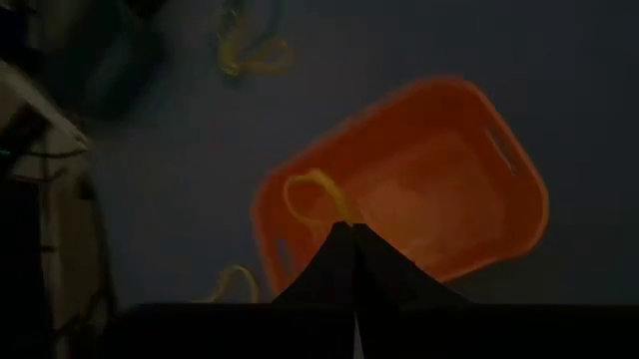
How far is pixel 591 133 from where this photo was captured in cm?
19.2

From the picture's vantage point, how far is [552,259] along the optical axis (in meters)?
0.187

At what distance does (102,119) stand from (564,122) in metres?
0.499

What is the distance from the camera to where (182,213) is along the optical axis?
0.338m

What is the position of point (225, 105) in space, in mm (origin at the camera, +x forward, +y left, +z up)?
(344, 104, 82)

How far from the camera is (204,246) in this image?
0.314m

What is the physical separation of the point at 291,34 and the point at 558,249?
0.287m

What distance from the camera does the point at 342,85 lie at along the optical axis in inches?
11.09

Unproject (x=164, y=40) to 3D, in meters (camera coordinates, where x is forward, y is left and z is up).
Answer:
(0.422, 0.209, 0.187)

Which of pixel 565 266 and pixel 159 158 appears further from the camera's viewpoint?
pixel 159 158

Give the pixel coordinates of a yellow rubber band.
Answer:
[312,194]

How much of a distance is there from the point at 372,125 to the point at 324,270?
144mm

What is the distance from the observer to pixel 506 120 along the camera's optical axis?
0.215 meters

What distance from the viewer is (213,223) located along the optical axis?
315 millimetres

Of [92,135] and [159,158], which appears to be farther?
[92,135]

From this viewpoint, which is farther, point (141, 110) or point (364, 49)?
point (141, 110)

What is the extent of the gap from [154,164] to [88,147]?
15.4 cm

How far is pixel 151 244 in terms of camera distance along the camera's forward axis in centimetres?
35.0
